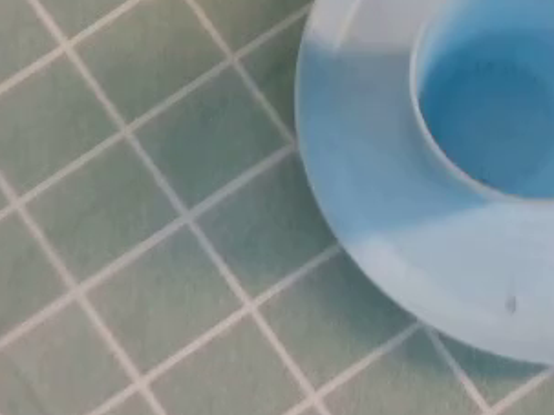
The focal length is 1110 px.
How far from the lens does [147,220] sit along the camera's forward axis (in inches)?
16.73

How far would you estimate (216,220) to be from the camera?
42.4cm

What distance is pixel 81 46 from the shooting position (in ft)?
1.42

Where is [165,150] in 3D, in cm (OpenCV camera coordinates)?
(-4.3, -2.2, 42.8)

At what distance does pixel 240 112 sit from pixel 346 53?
0.05 meters

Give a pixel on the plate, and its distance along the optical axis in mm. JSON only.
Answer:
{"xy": [375, 141], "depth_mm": 417}

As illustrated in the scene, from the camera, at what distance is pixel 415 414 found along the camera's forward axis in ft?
1.36

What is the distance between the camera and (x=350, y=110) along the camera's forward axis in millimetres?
417

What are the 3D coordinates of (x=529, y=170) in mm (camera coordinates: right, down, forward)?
(95, -14, 415)

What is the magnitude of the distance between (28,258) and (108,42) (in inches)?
3.48

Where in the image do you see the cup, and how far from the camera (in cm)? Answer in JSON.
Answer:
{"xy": [542, 77], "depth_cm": 41.6}

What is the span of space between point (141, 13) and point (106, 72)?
2.7 cm

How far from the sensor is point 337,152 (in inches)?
16.32

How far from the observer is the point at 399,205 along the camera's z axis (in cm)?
41.5

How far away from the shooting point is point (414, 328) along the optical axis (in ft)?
1.37

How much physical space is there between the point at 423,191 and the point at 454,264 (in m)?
0.03
